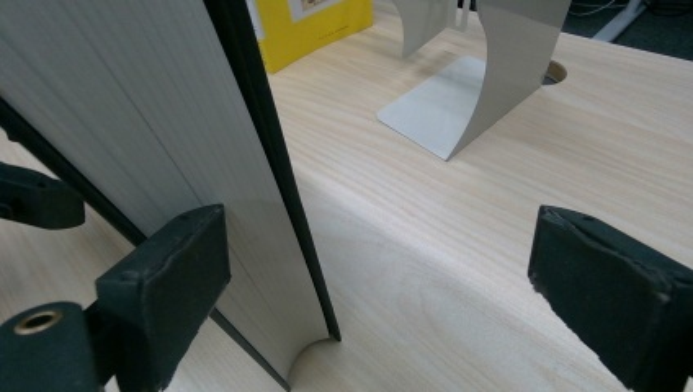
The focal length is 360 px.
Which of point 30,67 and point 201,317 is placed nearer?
point 30,67

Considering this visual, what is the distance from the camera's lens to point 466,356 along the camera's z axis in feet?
0.620

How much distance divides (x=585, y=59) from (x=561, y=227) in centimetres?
35.8

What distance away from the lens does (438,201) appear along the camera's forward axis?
25.5 centimetres

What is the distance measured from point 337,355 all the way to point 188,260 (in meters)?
0.149

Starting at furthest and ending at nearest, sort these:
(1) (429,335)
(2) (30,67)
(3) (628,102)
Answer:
(3) (628,102) → (1) (429,335) → (2) (30,67)

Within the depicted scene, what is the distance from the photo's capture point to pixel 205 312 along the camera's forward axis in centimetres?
7.7

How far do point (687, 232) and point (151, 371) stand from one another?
0.294 metres

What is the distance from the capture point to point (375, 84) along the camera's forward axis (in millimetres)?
351

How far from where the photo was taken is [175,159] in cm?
7.6

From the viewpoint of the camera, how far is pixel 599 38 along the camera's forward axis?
54.86 inches

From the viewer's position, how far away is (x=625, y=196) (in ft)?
0.795

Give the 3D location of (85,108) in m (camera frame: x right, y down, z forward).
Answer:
(-0.046, -0.016, 0.062)

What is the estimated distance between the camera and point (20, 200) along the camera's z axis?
13.4 cm

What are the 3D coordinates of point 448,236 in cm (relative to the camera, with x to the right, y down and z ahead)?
(6.9, 2.6, 23.7)

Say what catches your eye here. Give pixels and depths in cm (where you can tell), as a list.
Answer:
- page block (139, 138): 7.0 cm
- grey bookend (481, 90)

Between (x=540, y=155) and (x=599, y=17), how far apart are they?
175.5 centimetres

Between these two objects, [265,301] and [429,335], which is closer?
[265,301]
